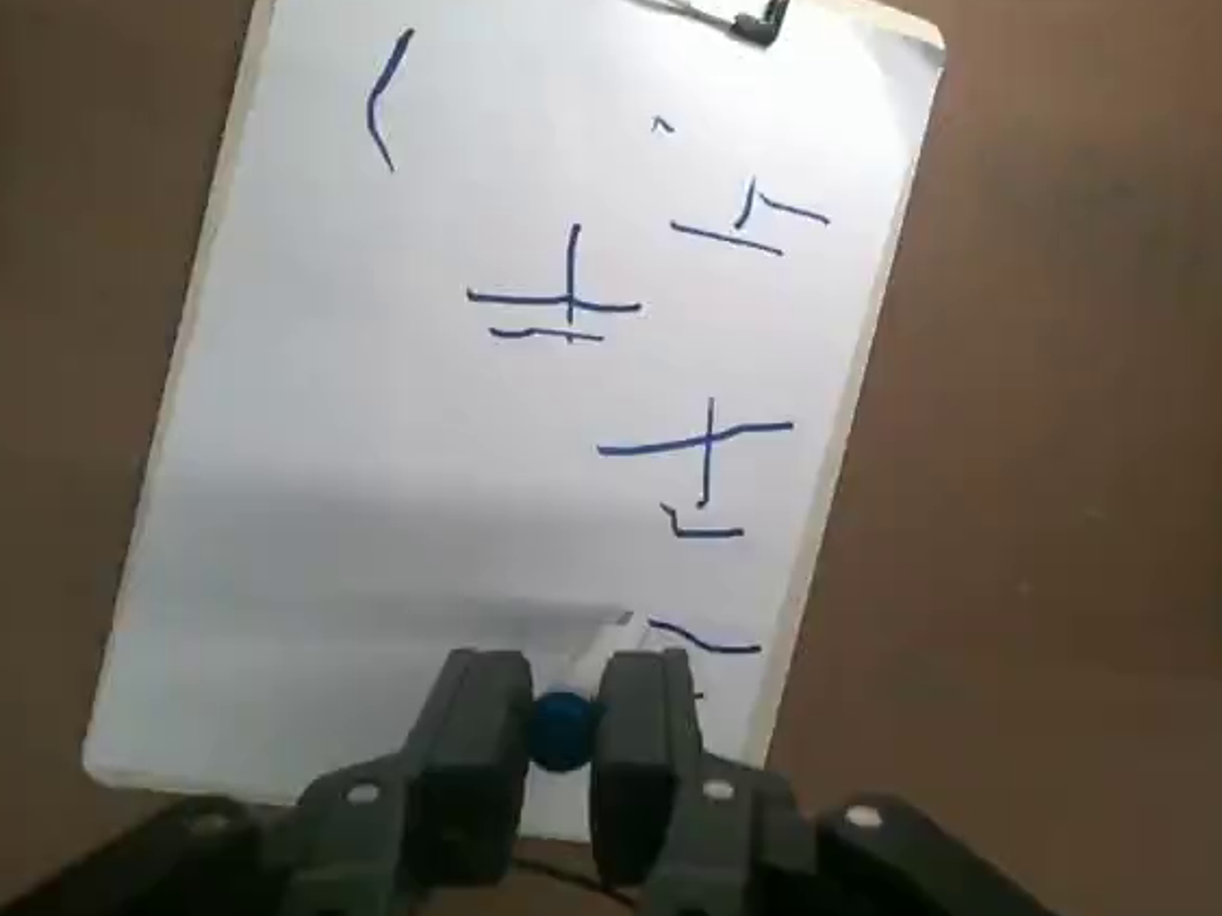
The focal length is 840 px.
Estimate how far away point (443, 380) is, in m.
0.27
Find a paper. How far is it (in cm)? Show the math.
Location: (463, 402)
Edge pixels: (186, 308), (841, 461)
Span in pixels = √((841 − 186)² + (461 − 308)²) = 673 px
Physical span ≈ 22.1 cm
Depth = focal length × physical span / span in pixels = 840 × 22.1 / 673 = 27.6 cm
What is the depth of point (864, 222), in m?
0.29
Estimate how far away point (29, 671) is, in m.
0.25
